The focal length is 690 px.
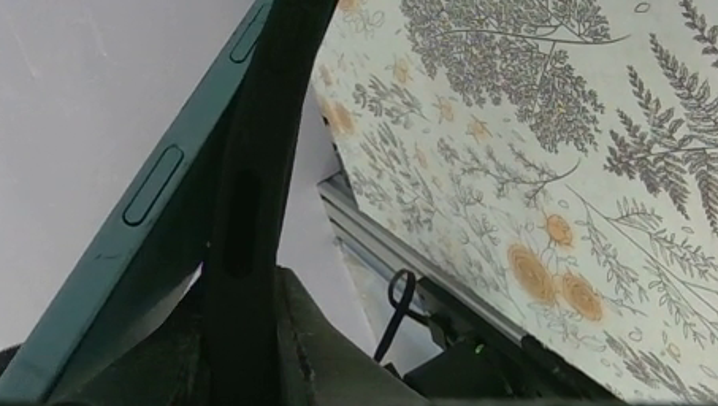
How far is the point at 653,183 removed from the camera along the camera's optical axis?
282 millimetres

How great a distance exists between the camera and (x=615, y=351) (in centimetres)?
36.8

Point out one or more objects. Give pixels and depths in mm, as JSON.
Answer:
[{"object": "black case", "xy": [273, 127], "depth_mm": 123}]

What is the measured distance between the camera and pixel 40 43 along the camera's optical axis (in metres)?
0.573

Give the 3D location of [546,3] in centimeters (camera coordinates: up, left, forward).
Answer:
(7.9, -7.3, 28.6)

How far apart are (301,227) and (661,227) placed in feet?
1.651

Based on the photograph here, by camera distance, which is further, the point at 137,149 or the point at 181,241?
the point at 137,149

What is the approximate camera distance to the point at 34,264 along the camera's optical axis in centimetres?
63.2

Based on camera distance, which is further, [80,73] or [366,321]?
[366,321]

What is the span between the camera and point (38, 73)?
1.903ft

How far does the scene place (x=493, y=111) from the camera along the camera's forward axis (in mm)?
360

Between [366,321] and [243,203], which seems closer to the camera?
[243,203]

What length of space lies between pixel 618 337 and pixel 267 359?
0.969 feet

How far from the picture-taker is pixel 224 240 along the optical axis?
114mm

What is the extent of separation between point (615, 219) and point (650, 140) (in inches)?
2.05

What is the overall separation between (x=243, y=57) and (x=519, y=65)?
0.689 feet

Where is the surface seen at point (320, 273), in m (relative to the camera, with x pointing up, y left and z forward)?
(-0.081, 0.046, 0.790)

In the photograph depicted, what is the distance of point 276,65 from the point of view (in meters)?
0.129
